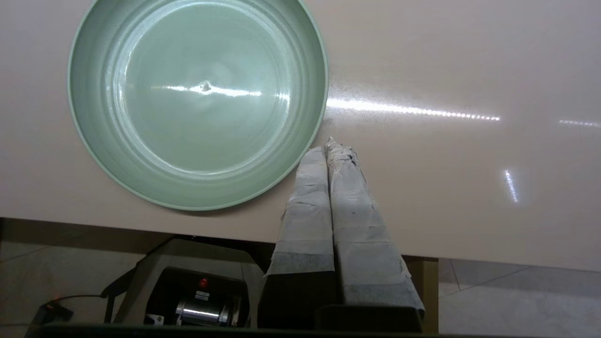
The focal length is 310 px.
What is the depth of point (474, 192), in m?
0.264
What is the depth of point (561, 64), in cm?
27.2
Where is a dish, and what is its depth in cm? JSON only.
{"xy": [198, 99], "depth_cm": 26.5}
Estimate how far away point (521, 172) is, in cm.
26.6
